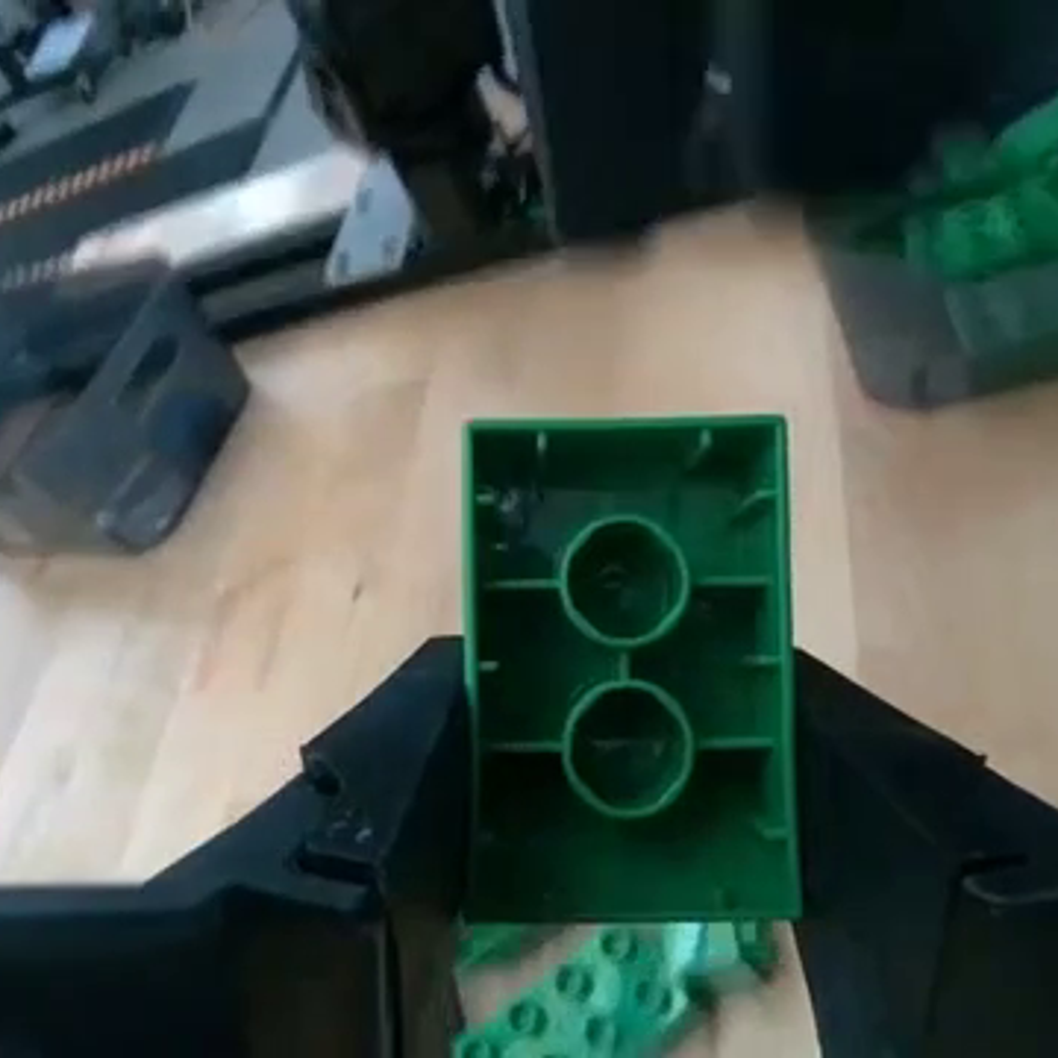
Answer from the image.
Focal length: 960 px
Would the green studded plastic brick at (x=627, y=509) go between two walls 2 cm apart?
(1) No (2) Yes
(1)
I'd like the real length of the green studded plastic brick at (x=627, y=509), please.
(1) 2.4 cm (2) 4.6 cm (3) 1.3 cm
(2)
